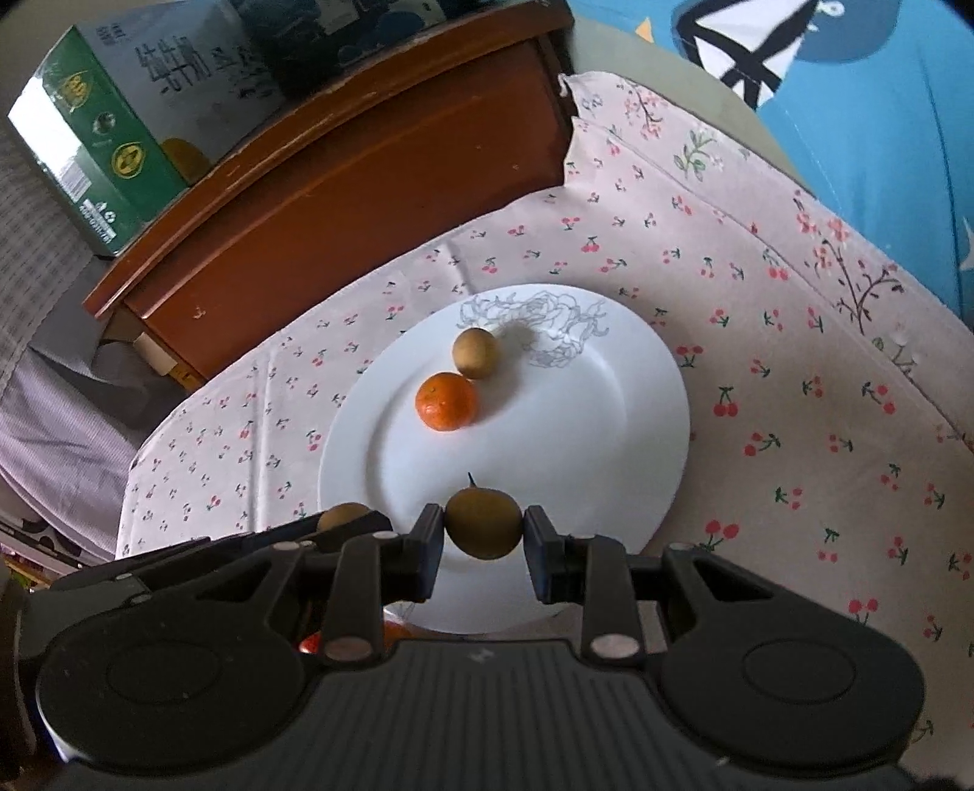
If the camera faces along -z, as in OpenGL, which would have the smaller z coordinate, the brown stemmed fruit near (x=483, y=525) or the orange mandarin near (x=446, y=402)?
the orange mandarin
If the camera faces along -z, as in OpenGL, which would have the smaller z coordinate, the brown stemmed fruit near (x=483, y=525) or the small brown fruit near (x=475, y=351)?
the small brown fruit
